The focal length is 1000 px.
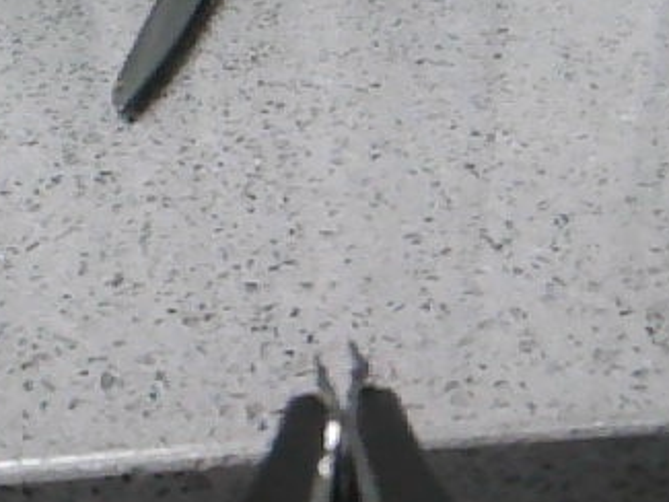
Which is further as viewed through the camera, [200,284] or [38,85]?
[38,85]

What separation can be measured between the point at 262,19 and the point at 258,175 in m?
0.07

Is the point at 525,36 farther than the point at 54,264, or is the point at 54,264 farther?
the point at 525,36

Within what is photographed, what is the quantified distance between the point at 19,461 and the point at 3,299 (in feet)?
0.13

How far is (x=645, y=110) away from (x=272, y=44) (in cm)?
9.8

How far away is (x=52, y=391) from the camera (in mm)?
178

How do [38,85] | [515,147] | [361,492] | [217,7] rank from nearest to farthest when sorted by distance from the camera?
1. [361,492]
2. [515,147]
3. [38,85]
4. [217,7]

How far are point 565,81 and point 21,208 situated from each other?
0.13 metres

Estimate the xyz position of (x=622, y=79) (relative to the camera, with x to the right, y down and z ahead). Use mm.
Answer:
(73, -43, 253)

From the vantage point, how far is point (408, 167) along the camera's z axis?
225 mm

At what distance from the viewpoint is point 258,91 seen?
0.25m

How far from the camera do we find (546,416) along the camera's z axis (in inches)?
6.76

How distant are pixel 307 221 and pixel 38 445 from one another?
0.07 metres

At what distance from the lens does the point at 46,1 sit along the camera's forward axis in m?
0.29

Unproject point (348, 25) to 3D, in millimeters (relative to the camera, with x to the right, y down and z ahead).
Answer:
(4, -62, 276)

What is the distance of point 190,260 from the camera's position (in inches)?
7.99

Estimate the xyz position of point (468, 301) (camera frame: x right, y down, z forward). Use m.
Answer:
(0.026, 0.010, 0.192)

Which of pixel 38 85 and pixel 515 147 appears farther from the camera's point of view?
pixel 38 85

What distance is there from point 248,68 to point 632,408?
135mm

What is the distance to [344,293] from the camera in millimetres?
195

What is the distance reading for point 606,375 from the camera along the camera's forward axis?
17.8 cm

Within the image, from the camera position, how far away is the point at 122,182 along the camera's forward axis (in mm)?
223

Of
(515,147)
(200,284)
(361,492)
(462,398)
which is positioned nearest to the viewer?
(361,492)
